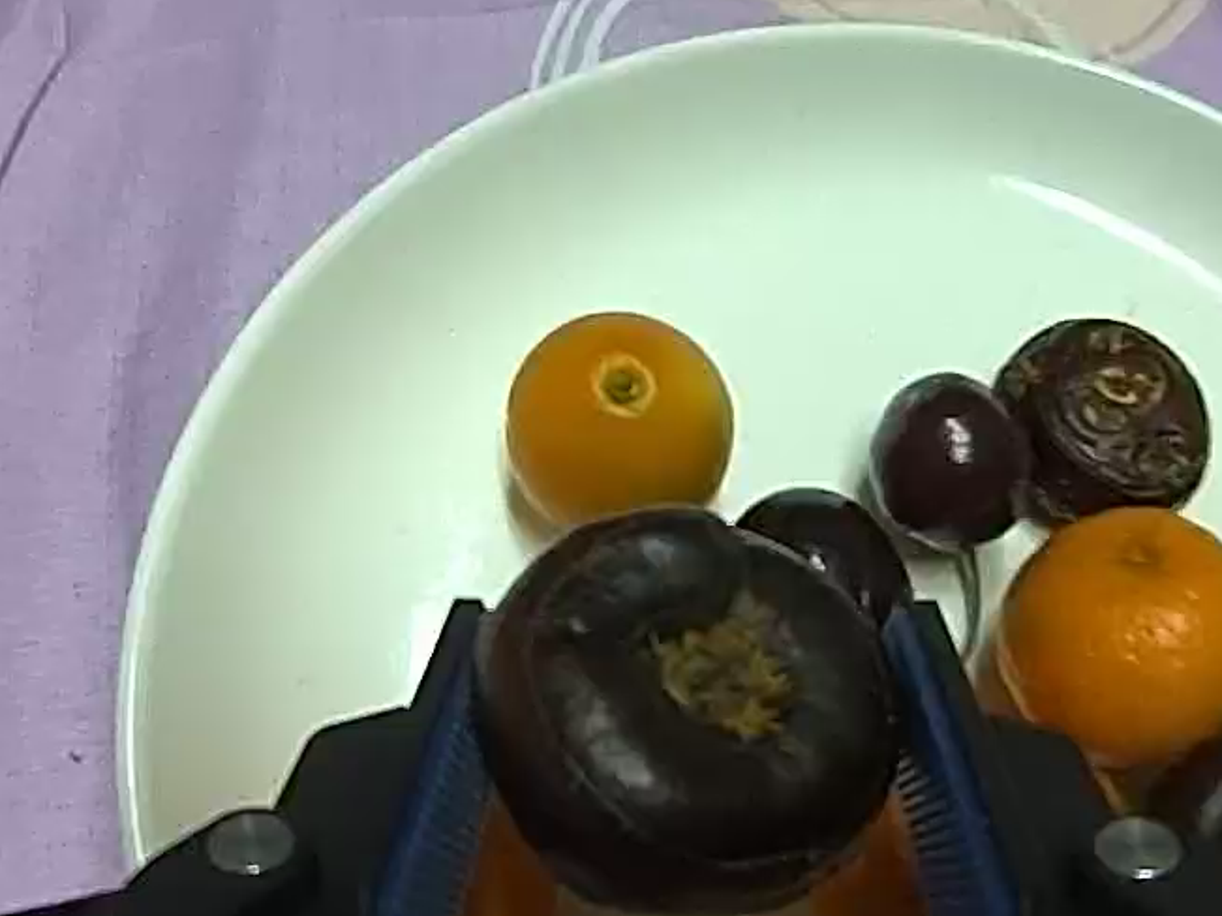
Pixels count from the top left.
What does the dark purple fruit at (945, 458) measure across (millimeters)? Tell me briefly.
roughly 25 mm

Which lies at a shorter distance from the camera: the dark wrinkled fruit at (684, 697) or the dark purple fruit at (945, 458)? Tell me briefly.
Should be the dark wrinkled fruit.

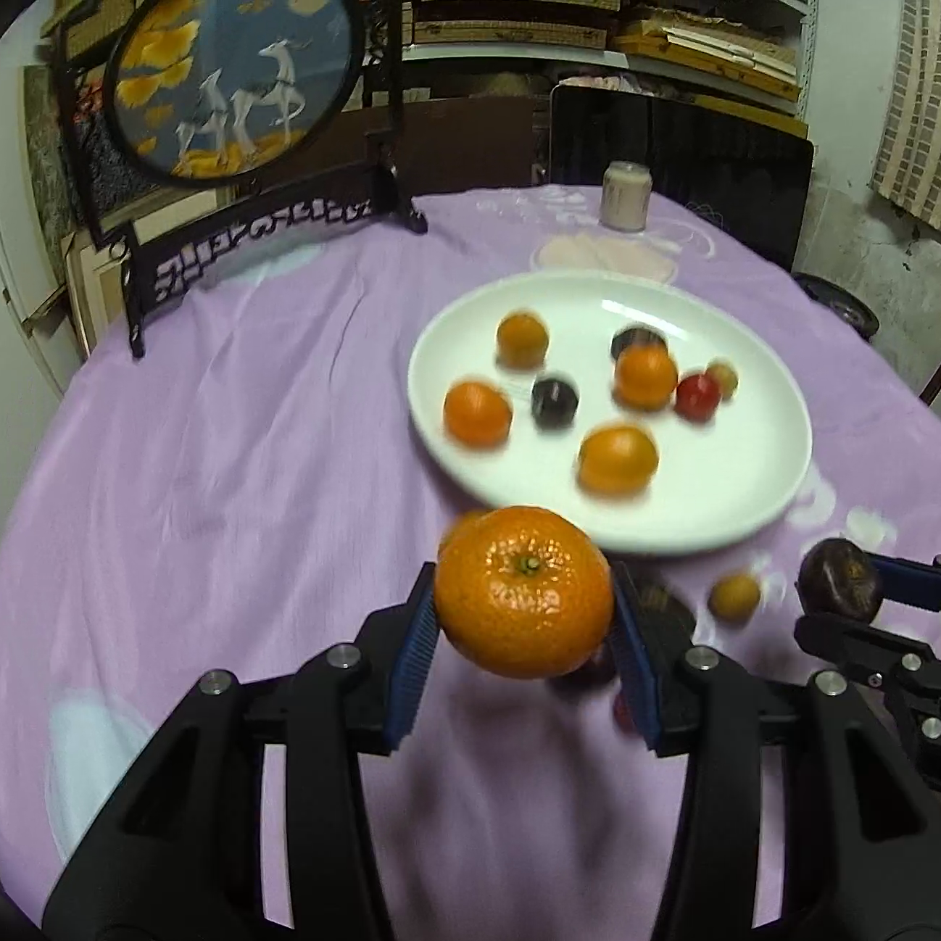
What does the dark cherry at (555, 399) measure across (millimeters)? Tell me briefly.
roughly 27 mm

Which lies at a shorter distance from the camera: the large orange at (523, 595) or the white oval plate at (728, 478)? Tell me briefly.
Should be the large orange.

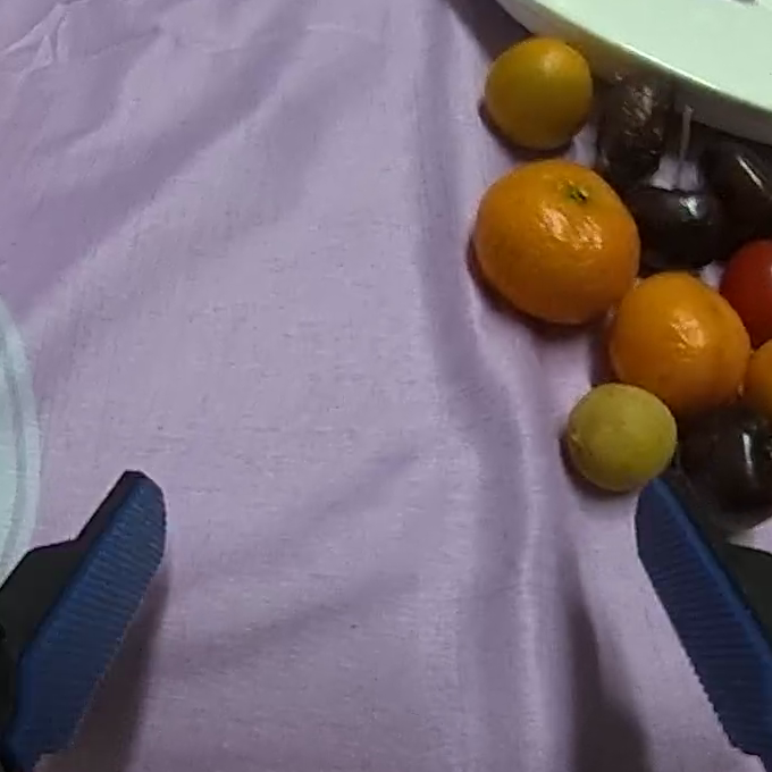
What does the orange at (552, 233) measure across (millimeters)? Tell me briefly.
roughly 43 mm

